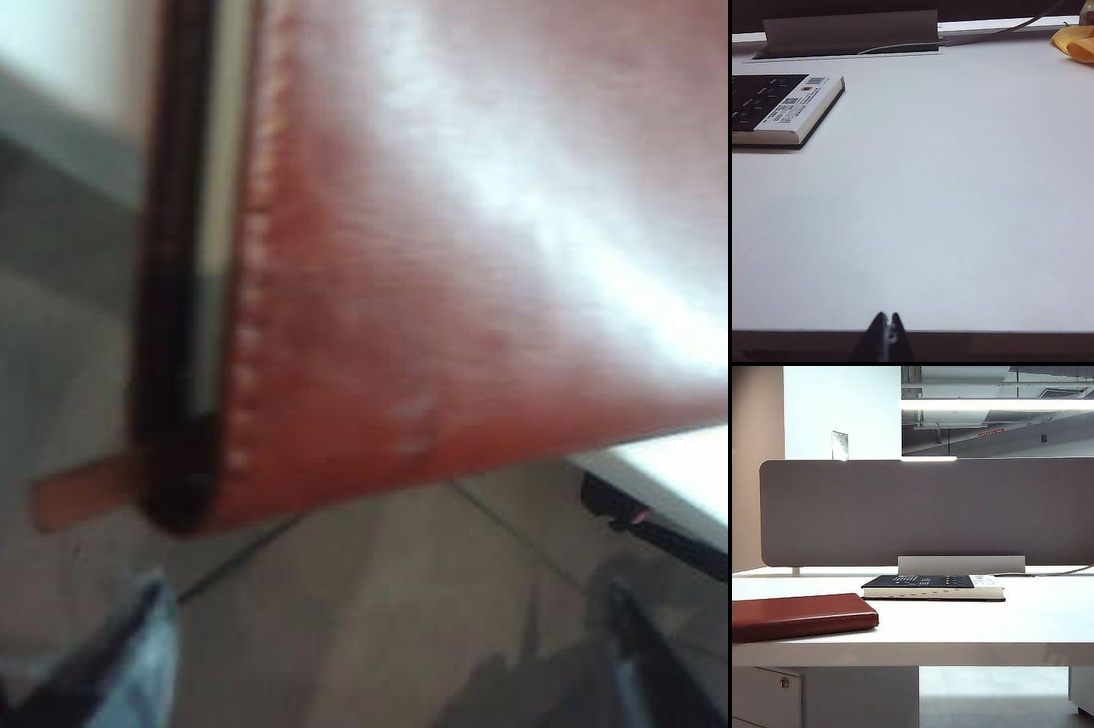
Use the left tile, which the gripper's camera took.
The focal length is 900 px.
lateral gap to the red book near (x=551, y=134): 2 centimeters to the right
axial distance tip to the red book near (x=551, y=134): 6 centimeters
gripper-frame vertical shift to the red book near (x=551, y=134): 3 centimeters up
